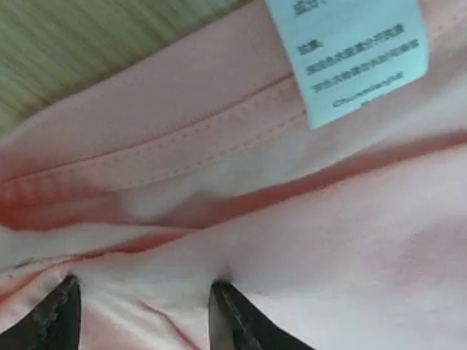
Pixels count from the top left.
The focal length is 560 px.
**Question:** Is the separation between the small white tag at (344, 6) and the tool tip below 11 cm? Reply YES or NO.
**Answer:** YES.

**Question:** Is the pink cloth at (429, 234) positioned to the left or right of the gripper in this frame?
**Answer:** Right.

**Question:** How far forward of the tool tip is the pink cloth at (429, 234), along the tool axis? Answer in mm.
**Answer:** 15 mm.

